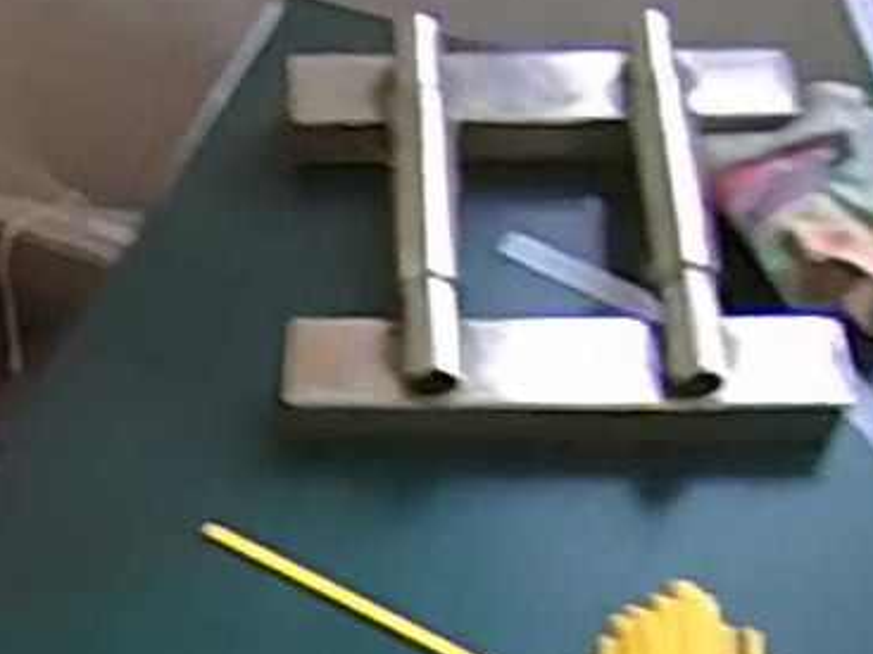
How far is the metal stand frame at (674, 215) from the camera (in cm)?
62.7
